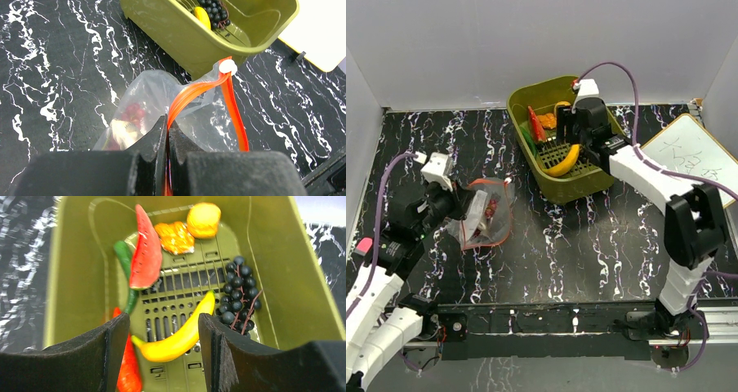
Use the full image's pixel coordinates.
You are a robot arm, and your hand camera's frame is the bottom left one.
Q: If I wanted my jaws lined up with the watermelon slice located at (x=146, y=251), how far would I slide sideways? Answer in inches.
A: Left 1.3 inches.
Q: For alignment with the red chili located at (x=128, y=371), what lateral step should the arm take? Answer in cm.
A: Left 5.9 centimeters.
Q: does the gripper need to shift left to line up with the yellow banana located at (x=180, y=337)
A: Nope.
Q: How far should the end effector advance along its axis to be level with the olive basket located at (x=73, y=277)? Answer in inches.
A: Approx. 3.1 inches.
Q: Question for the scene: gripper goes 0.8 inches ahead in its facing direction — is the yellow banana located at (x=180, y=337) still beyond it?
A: Yep.
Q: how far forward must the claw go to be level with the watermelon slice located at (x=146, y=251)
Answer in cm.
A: Approx. 17.0 centimeters.
